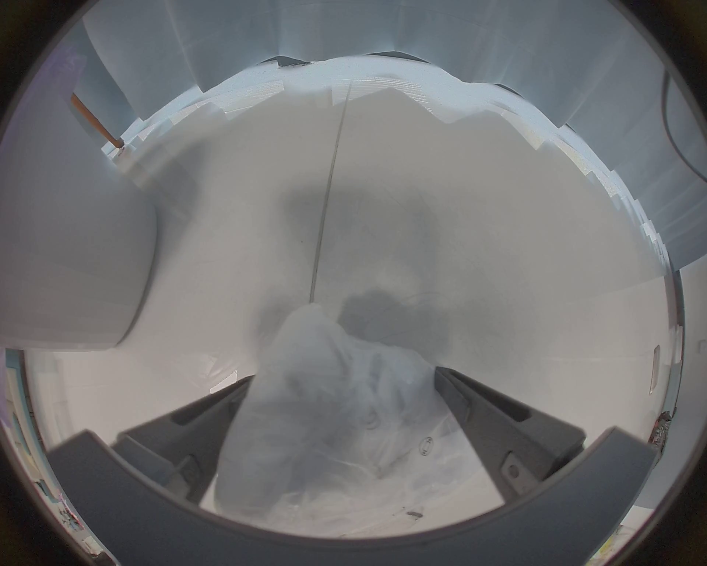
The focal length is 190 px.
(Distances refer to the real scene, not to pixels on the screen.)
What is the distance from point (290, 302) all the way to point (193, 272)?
95 millimetres

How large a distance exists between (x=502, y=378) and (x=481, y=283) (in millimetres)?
74

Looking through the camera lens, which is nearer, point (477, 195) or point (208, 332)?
point (208, 332)

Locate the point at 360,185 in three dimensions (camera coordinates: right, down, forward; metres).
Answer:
(0.006, -0.078, 0.144)

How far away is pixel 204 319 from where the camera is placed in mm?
121

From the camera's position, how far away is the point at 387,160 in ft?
0.496

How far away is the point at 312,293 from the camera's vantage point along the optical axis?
122mm

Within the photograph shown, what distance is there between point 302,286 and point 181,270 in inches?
4.59

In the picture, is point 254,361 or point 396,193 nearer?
point 254,361

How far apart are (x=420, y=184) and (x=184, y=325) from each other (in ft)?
0.743

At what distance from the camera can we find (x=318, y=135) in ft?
0.531

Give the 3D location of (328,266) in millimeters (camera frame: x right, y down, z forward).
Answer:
(-17, -11, 127)

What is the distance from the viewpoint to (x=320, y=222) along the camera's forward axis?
13.7cm

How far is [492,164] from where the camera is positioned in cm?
15.4

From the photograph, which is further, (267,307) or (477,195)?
(477,195)

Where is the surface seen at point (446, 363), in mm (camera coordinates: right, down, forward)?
(61, 53, 113)

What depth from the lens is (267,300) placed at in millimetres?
122

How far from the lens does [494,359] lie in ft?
0.369

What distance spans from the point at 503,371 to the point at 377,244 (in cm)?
13.4

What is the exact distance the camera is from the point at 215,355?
0.113 m

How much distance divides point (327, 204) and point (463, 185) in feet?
0.395
